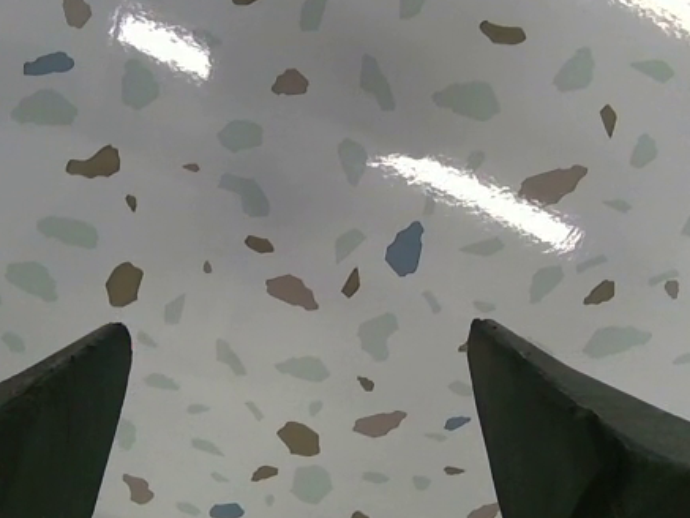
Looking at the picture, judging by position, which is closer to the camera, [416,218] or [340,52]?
[340,52]

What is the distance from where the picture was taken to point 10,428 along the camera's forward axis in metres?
0.09

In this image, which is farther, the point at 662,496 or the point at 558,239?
the point at 558,239

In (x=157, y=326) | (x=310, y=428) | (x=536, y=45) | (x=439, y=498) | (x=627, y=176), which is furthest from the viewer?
(x=439, y=498)

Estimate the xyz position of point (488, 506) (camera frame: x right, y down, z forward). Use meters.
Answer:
(0.064, 0.110, 0.281)

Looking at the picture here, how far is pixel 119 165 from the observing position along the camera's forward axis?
0.20 m

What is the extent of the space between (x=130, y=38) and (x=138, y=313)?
0.10m

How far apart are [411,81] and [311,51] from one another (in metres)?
0.03

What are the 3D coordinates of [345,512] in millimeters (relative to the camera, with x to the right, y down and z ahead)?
(0, 114, 283)

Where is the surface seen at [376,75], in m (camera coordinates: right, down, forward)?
(0.010, -0.056, 0.185)

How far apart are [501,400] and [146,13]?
0.473 ft

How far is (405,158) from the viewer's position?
0.20 m

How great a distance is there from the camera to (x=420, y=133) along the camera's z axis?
0.638 ft

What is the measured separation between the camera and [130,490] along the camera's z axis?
0.909 feet

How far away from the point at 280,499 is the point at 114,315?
11.5 centimetres

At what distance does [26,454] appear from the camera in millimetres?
96

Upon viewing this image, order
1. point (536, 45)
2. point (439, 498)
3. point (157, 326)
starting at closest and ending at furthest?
point (536, 45), point (157, 326), point (439, 498)

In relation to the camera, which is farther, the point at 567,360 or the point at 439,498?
the point at 439,498

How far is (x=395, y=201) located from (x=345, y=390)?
0.08m

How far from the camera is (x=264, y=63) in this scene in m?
0.18

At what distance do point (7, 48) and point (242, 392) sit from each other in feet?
0.49

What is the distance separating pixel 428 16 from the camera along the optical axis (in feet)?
0.58

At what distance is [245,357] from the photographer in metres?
0.24
